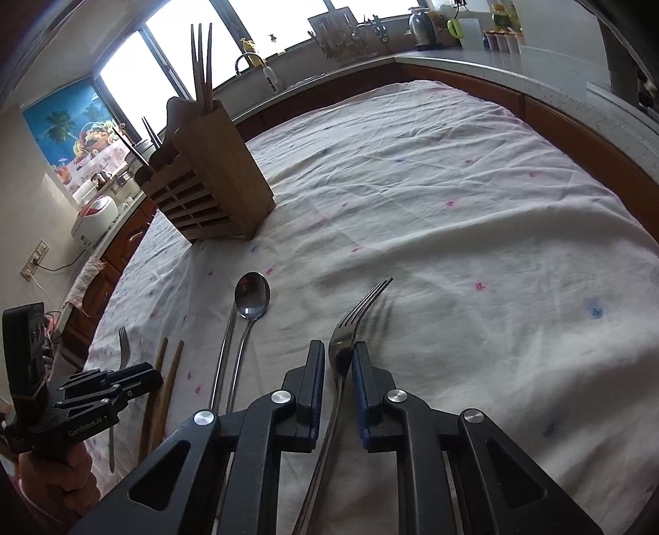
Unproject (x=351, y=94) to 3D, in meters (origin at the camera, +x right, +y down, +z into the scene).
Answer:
(0.082, -0.907, 0.976)

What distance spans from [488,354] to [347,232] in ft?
0.45

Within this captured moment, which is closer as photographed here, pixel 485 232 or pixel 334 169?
pixel 485 232

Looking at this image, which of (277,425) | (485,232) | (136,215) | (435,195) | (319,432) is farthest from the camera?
(136,215)

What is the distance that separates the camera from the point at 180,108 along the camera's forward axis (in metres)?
0.20

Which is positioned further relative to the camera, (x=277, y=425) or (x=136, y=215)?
(x=136, y=215)

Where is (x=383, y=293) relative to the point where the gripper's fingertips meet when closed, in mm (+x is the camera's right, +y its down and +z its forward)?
(28, -30, 21)

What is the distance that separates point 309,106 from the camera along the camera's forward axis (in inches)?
40.37

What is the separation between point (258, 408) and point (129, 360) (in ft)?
0.90

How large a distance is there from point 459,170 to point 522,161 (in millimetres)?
70

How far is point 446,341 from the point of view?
117mm

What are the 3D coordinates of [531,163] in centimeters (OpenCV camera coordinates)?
(18.0, -10.9, 16.1)

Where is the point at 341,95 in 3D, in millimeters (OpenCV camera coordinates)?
(31, -900, 982)

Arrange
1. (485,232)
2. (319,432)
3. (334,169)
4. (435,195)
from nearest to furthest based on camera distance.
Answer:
(319,432)
(485,232)
(435,195)
(334,169)

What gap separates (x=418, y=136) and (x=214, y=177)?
23.3 centimetres

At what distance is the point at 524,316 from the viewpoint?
104 mm

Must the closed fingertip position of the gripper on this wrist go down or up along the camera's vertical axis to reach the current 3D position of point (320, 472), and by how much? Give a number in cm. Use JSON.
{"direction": "down", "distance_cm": 5.6}

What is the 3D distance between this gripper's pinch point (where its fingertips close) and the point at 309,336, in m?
0.03

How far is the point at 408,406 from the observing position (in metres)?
0.07

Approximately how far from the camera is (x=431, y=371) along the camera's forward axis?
0.363ft

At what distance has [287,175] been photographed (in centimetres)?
32.1

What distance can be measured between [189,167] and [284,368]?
7.62 inches

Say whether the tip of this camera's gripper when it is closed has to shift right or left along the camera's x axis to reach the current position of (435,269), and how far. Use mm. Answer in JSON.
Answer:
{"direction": "right", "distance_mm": 60}

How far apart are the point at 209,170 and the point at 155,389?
0.21m

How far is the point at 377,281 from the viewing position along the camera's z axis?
15.7cm

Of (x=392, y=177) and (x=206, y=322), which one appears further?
(x=392, y=177)

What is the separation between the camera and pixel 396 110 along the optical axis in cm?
34.7
